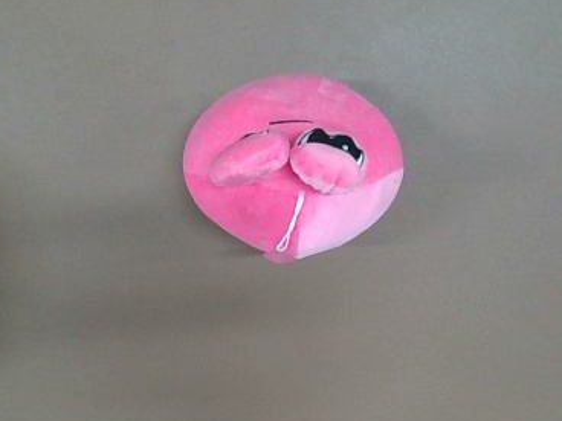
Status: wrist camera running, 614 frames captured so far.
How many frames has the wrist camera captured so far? The wrist camera has captured 614 frames so far.
how much behind the toy seen at (x=295, y=168) is pixel (x=452, y=372) ~201 millimeters
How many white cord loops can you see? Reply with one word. One
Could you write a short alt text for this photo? A round pink plush toy with a white cord lies on a plain grey surface.
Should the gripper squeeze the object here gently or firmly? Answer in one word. Gently
